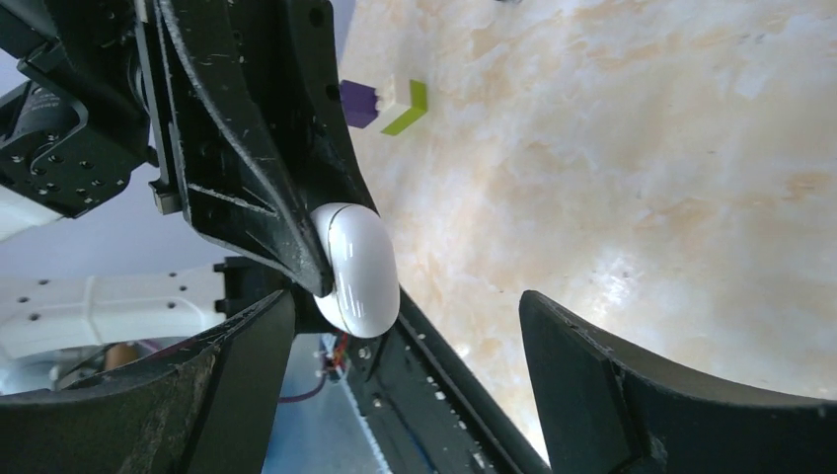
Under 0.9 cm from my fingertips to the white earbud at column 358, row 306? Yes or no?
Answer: No.
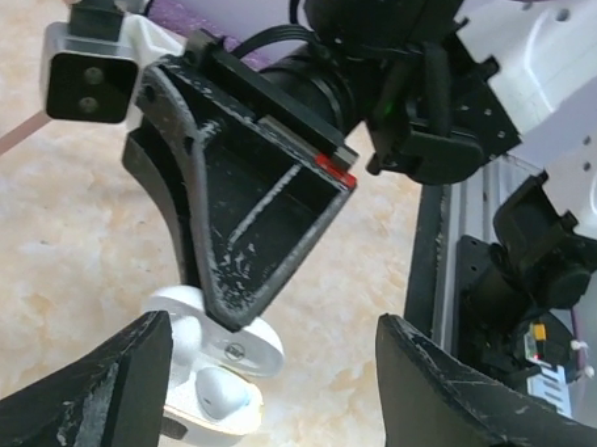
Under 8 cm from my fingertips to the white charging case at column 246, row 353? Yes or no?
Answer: Yes.
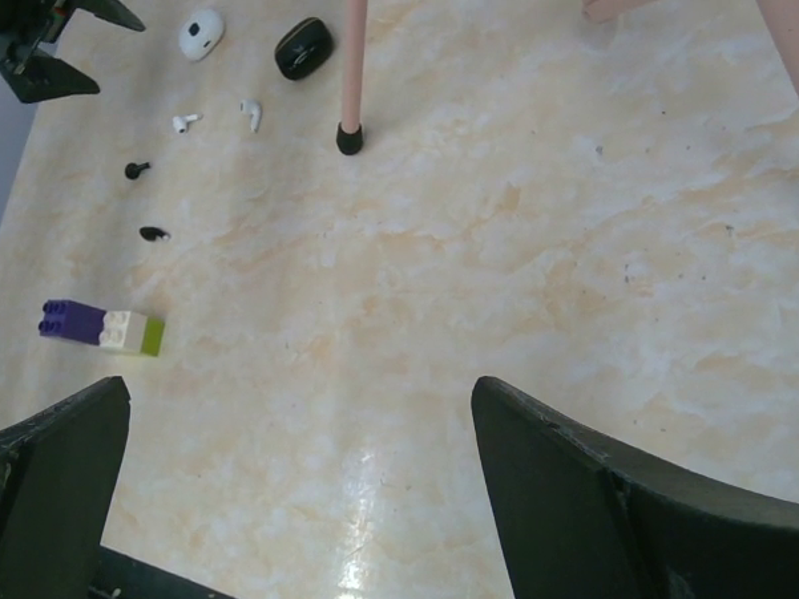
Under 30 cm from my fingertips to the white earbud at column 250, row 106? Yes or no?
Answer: No.
